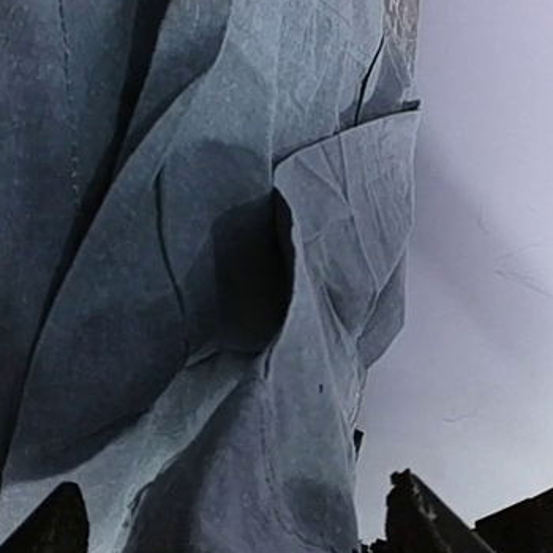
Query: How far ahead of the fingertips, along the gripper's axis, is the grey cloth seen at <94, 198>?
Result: 0.046 m
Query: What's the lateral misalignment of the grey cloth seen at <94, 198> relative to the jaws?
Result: 0.032 m left
